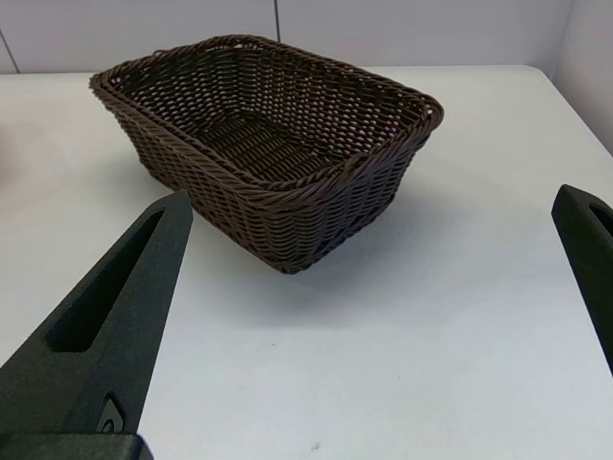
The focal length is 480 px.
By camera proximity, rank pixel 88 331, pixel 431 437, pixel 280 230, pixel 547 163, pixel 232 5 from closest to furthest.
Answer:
pixel 88 331, pixel 431 437, pixel 280 230, pixel 547 163, pixel 232 5

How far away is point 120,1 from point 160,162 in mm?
362

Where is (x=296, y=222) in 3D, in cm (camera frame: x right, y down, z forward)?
(-0.7, -0.5, 34.0)

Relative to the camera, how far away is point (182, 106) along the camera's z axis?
537 millimetres

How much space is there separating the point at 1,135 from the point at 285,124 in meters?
0.363

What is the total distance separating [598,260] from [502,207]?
360 mm

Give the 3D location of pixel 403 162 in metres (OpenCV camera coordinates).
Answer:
(0.081, -0.056, 0.389)

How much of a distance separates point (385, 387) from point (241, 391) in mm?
92

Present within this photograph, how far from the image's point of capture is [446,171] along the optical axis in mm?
491

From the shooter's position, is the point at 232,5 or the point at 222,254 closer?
the point at 222,254

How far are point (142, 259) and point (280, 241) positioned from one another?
26.1cm

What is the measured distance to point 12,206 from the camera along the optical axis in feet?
1.592

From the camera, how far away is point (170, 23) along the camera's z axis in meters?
0.687

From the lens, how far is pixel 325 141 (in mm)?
506

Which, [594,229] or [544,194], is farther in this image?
[544,194]

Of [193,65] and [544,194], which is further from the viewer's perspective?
[193,65]

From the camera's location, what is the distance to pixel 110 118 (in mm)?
631

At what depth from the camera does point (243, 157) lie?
51.7 cm

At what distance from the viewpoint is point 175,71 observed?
523mm

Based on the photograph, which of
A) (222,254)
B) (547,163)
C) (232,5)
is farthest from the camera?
(232,5)

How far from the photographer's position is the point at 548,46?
0.676 meters

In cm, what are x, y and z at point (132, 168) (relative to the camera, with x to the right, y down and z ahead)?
(-19.1, -6.8, 53.0)

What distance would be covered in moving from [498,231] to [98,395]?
393 millimetres
